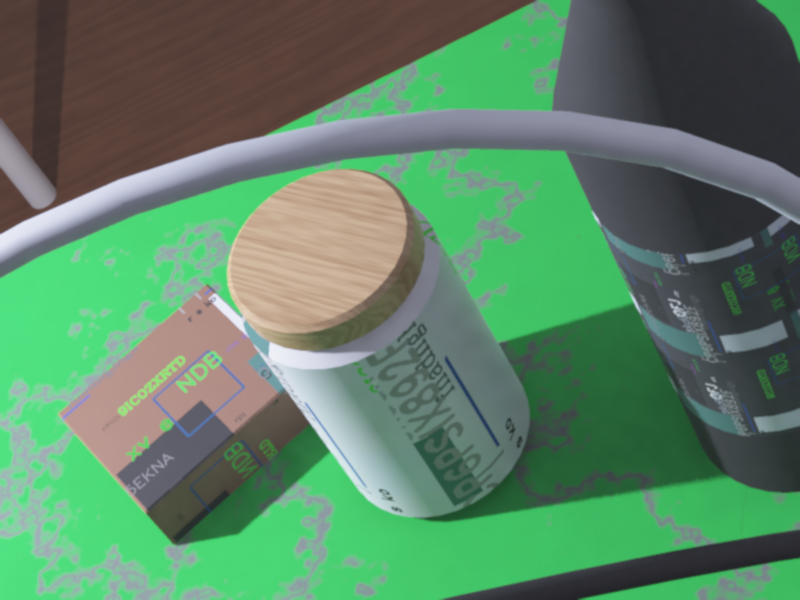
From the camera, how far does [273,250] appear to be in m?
0.742

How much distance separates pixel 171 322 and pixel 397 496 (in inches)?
5.49

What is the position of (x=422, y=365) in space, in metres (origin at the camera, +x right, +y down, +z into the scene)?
(0.008, 0.023, 0.744)

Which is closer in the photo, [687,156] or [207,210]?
[687,156]

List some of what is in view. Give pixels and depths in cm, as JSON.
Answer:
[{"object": "jar", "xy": [379, 342], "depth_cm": 72.7}]

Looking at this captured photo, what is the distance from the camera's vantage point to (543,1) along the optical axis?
95.3 centimetres

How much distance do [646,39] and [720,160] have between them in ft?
0.425

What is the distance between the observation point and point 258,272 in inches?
29.09

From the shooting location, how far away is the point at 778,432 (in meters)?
0.737

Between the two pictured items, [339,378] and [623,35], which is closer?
[623,35]

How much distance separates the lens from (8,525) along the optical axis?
0.888 metres

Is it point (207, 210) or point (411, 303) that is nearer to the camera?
point (411, 303)

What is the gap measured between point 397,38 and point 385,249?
1310mm

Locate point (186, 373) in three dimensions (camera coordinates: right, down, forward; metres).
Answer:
(-0.086, 0.030, 0.864)

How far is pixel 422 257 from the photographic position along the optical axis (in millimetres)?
733

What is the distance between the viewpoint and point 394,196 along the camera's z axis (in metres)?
0.737

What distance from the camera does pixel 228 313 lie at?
34.44 inches
